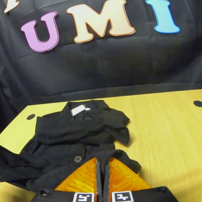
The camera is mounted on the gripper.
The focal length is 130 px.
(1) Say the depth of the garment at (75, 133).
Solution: 14.0 inches
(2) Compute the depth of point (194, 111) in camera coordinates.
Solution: 16.0 inches
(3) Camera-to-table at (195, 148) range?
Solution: 10.3 inches
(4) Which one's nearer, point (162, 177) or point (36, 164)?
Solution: point (162, 177)
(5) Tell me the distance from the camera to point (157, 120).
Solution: 16.2 inches
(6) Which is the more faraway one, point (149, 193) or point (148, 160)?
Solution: point (148, 160)
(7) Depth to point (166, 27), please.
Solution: 22.8 inches
